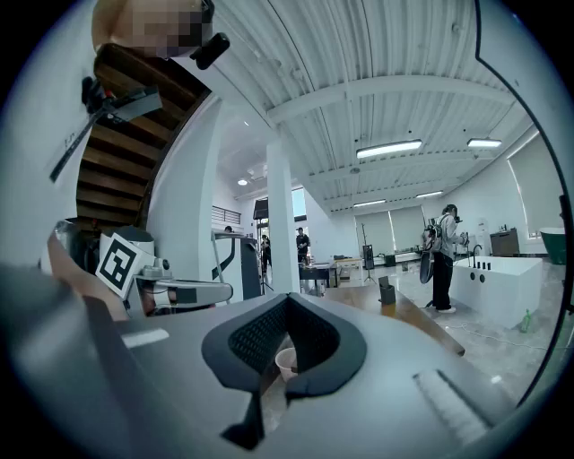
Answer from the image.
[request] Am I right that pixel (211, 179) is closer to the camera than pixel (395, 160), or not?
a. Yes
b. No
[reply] a.
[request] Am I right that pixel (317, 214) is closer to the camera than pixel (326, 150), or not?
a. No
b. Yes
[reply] a.
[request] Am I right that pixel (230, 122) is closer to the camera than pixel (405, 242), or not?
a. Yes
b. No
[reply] a.
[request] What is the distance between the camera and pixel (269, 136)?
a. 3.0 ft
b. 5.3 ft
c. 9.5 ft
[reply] b.
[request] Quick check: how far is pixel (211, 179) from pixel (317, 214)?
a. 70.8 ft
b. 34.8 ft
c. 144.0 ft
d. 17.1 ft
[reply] d.
